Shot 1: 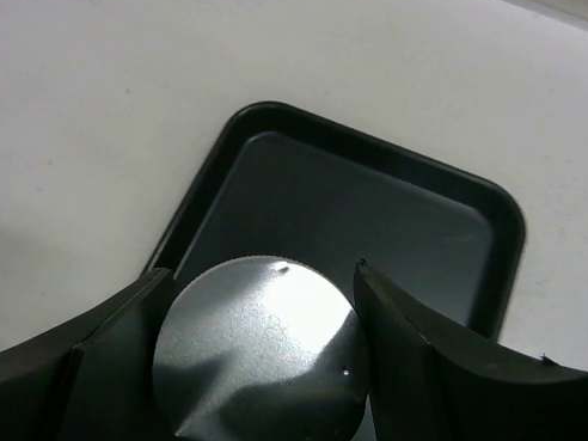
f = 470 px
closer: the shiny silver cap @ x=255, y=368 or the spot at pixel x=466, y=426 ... the spot at pixel x=466, y=426
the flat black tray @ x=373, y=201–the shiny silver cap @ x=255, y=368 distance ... 279 millimetres
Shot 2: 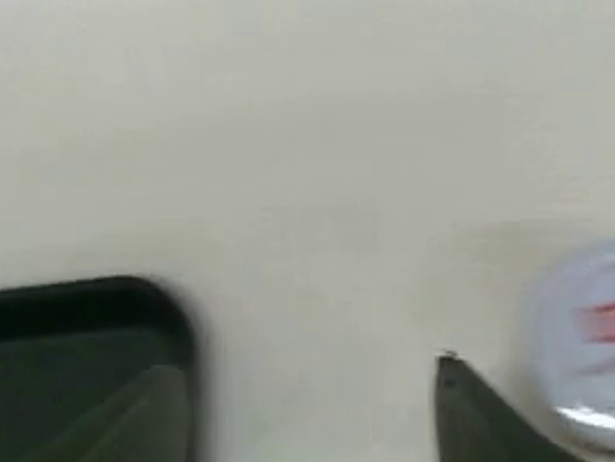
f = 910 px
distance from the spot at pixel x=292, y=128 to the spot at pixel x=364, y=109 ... 34 millimetres
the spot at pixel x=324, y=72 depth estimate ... 433 millimetres
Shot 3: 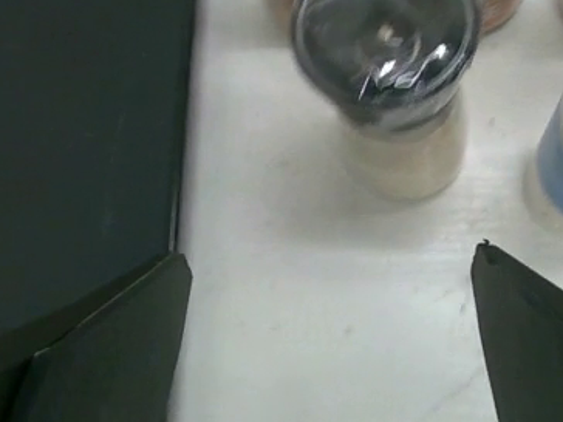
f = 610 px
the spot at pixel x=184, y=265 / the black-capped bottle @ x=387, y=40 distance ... 95 millimetres
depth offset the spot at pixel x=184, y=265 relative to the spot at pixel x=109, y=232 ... -192 millimetres
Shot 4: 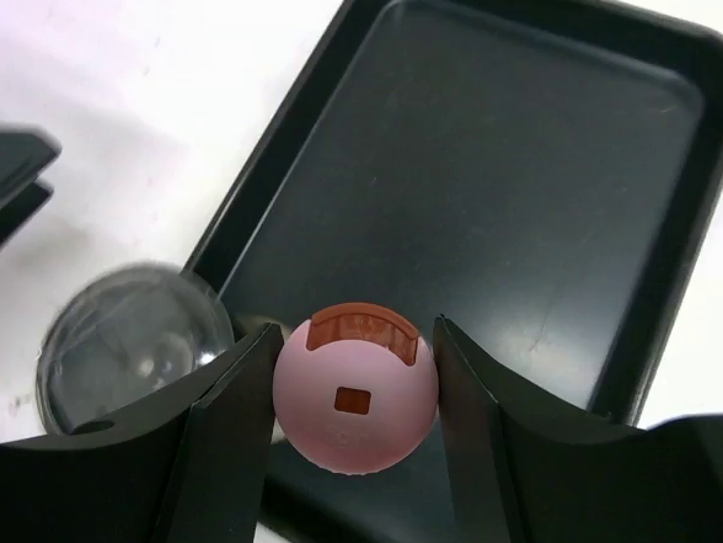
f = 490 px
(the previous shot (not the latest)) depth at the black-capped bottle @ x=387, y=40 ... 189 millimetres
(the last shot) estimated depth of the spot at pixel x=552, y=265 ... 265 millimetres
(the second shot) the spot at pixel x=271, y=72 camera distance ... 439 millimetres
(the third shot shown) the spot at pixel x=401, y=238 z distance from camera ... 305 millimetres
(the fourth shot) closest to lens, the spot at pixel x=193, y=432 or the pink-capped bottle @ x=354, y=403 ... the spot at pixel x=193, y=432
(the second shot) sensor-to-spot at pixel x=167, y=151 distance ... 432 millimetres
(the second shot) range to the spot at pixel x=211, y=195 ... 416 millimetres
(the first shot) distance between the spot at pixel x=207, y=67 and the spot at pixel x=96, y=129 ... 111 millimetres
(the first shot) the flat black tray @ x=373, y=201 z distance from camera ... 374 millimetres
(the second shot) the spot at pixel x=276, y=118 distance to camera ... 426 millimetres
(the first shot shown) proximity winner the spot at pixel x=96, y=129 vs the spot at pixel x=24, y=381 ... the spot at pixel x=24, y=381
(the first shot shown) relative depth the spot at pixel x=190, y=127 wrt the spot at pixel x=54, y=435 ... 322 millimetres
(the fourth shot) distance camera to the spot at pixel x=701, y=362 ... 242 millimetres
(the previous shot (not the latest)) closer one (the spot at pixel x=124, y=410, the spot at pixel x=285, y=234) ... the spot at pixel x=124, y=410
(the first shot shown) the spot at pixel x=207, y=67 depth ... 416 millimetres
